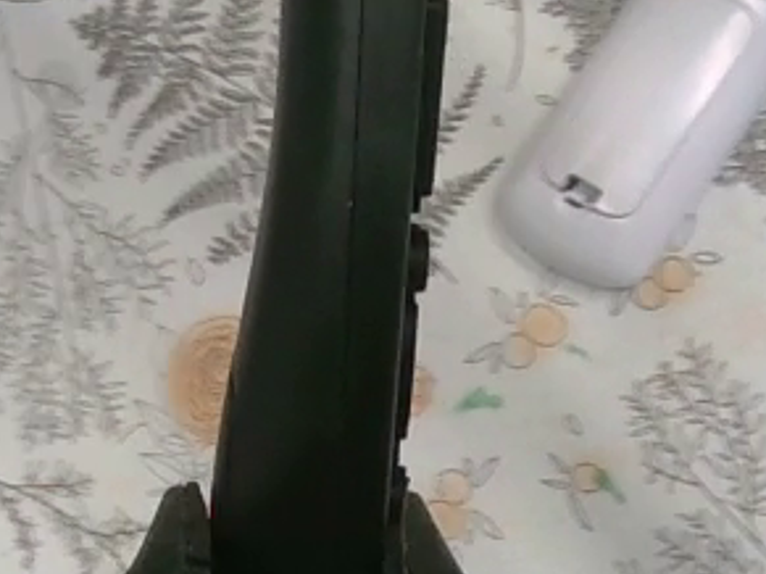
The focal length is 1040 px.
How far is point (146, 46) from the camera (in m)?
0.340
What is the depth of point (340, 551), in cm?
11.5
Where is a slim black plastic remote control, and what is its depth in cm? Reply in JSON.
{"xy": [330, 214], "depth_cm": 10.3}
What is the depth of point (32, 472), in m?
0.341
